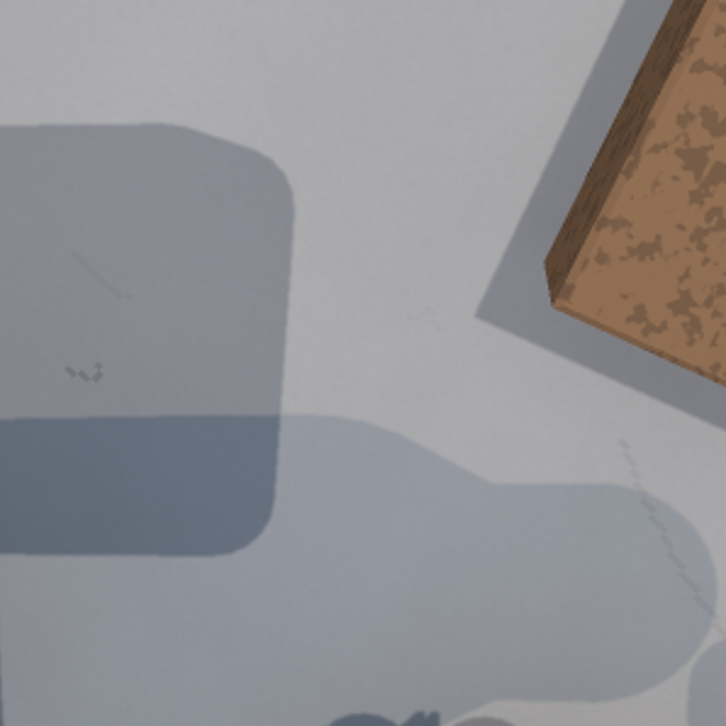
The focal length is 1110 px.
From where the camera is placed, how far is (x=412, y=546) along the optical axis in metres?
0.14

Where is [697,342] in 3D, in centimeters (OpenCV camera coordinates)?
(3.2, -0.2, 10.5)

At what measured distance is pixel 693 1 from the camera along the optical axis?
0.10 metres

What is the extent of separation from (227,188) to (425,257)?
0.078 ft

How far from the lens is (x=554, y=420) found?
0.13 meters

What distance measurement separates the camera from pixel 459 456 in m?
0.14

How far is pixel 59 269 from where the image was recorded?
0.13m

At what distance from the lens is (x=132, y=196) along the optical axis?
13.1cm

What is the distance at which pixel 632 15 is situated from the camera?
0.12 m

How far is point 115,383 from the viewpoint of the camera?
138mm

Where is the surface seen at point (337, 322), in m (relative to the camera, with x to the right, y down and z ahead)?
(-0.003, -0.005, 0.132)

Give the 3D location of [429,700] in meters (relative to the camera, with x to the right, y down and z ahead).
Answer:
(0.009, 0.045, 0.146)

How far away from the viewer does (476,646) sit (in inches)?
5.64
